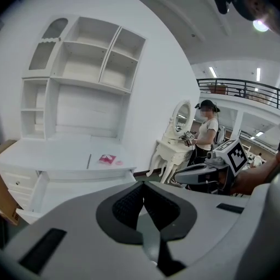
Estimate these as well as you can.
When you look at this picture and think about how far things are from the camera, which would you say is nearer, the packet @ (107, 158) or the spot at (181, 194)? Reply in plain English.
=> The spot at (181, 194) is the nearer one.
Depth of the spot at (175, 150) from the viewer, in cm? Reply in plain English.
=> Looks like 110.2 cm.
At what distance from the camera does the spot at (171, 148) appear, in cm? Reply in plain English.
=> The spot at (171, 148) sits about 116.8 cm away.
